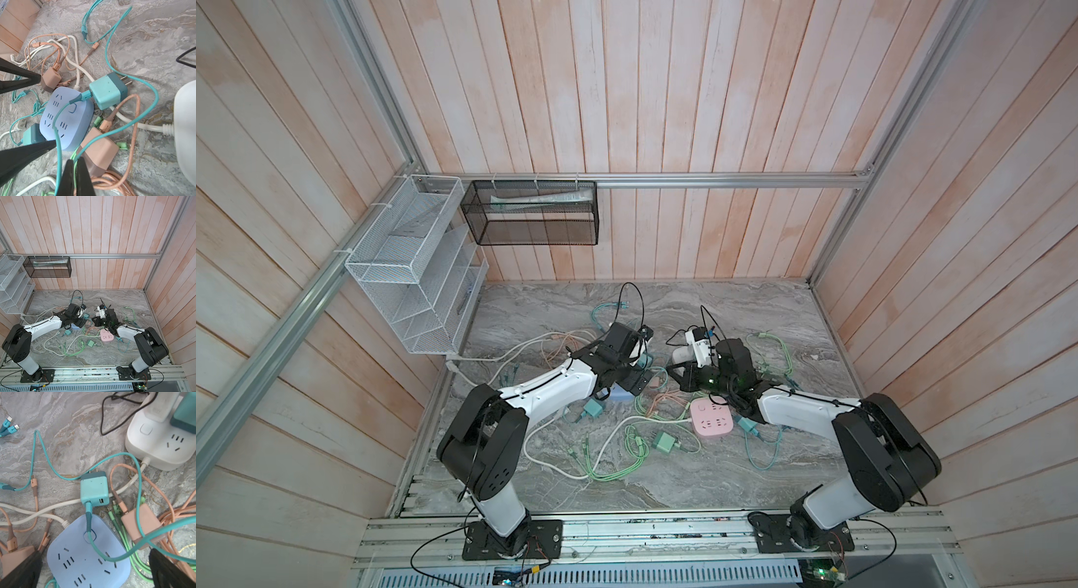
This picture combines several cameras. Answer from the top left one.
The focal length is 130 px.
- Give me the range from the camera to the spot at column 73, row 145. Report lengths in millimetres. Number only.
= 206
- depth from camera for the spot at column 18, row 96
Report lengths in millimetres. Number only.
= 367
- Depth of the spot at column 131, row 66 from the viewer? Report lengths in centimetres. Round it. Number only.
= 23
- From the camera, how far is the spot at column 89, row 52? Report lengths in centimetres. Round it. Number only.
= 28
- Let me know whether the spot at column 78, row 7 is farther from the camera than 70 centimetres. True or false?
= False.
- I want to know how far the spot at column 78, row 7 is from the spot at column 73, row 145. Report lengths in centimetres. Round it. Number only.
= 38
